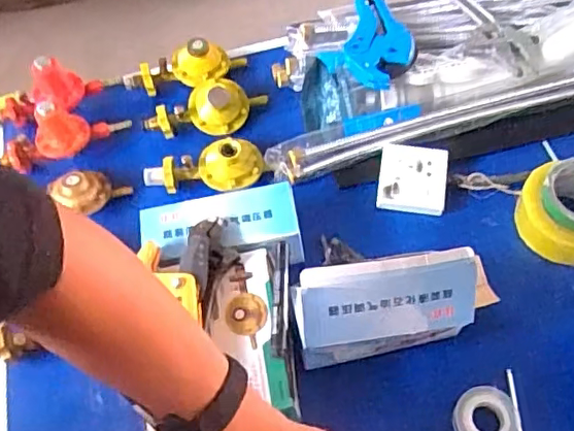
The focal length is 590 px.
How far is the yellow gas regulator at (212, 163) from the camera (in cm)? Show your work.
Edges: (144, 185), (263, 156)
Real span ≈ 15.9 cm
Span in pixels = √((263 - 144)² + (185 - 156)²) = 122 px
Depth = focal length · real span / span in pixels = 590 · 15.9 / 122 = 76.9 cm
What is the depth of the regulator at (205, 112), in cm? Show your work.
Edges: (155, 107), (265, 104)
Real span ≈ 15.3 cm
Span in pixels = √((265 - 155)² + (107 - 104)²) = 110 px
Depth = focal length · real span / span in pixels = 590 · 15.3 / 110 = 82.1 cm
